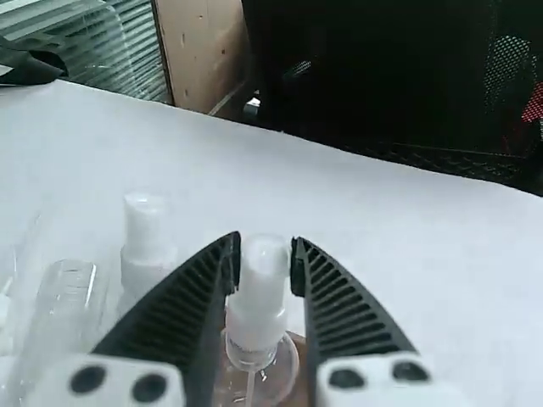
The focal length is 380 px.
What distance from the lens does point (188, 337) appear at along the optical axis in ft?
0.292

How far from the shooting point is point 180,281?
0.362ft

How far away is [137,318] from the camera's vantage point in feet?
0.308

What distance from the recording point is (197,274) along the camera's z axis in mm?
113

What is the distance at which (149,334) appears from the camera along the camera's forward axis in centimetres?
8.9

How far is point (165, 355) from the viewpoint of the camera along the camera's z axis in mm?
83

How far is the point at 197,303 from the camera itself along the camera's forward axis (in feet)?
0.329

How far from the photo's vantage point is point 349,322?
3.68 inches

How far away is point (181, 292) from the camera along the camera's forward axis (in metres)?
0.105
